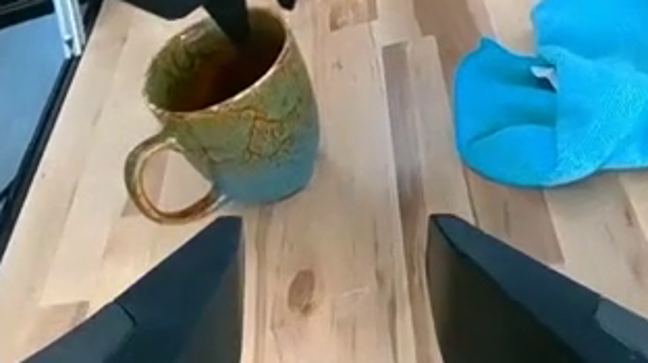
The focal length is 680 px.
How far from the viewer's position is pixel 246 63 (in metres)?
0.44

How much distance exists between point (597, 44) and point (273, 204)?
0.790ft

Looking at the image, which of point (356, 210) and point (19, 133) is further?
point (19, 133)

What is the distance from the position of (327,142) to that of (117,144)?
0.20m

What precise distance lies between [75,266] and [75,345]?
0.46 metres

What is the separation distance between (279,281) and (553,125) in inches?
7.73

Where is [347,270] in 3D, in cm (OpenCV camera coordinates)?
(1.4, 5.4, 42.4)

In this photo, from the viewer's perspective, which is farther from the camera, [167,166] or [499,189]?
[167,166]

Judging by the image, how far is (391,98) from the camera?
51.5 cm

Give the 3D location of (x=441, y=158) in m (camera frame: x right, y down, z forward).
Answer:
(0.078, -0.016, 0.462)

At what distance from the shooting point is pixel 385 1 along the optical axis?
59.9 cm

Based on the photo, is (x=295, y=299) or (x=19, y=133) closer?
(x=295, y=299)

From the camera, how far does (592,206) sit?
405 mm

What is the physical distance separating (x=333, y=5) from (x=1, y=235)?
0.35 meters

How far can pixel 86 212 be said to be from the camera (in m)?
0.53

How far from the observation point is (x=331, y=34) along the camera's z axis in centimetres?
59.0

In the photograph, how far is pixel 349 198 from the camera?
18.17 inches

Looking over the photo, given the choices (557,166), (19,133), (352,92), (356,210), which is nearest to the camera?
(557,166)

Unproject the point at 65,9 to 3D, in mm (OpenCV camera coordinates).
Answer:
(-281, -187, 704)

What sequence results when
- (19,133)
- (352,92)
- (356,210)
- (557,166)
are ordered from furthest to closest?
1. (19,133)
2. (352,92)
3. (356,210)
4. (557,166)

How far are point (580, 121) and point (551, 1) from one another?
0.12 meters

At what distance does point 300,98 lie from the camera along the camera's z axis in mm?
412

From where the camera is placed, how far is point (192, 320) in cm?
7.0
